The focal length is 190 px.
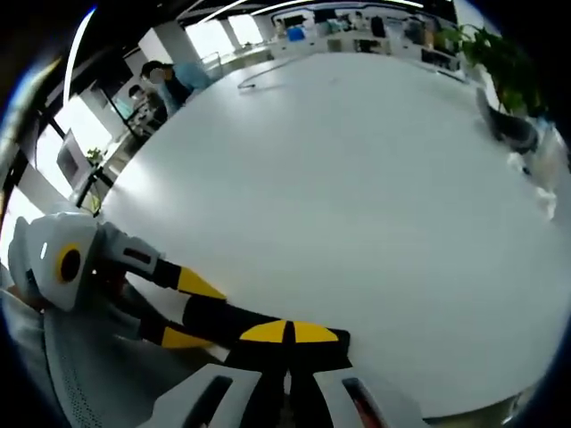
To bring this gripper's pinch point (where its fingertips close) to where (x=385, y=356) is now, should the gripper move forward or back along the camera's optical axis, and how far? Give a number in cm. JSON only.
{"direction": "back", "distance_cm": 2.1}

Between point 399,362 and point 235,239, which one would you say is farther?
point 235,239

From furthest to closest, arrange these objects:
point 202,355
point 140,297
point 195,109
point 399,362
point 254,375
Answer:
point 195,109
point 140,297
point 202,355
point 399,362
point 254,375

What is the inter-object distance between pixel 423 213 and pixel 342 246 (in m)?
0.093

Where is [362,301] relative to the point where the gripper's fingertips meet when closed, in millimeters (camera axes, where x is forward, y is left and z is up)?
(7, -49, -2)

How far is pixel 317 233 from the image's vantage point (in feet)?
0.572

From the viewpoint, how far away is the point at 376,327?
0.397 feet

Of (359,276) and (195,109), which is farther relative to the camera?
(195,109)

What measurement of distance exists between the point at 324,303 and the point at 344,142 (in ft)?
0.666

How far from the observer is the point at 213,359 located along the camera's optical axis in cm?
13.7

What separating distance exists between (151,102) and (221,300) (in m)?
2.688

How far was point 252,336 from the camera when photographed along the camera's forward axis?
0.267 feet

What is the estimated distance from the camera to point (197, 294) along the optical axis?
0.143 m

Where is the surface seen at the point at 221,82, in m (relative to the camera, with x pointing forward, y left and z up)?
(0.728, 0.349, 0.788)

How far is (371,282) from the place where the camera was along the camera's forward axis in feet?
0.458

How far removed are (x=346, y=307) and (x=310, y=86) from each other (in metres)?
0.482

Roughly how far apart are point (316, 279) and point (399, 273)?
0.237 feet

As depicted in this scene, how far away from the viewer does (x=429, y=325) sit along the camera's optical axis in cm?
10.6

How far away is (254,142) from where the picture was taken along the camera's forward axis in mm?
281

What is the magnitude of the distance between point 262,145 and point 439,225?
0.259m

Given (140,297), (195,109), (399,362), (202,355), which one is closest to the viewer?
(399,362)

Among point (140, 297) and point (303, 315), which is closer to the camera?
point (303, 315)

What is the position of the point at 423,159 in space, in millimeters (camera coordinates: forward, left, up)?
(181, -173, 91)

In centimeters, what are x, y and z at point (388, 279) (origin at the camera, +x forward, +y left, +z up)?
(13.6, -8.4, -4.1)

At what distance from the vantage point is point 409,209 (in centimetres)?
15.8

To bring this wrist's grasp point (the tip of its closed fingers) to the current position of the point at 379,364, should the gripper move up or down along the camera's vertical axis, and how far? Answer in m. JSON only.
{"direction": "down", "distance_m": 0.048}

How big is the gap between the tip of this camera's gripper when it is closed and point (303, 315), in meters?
0.020
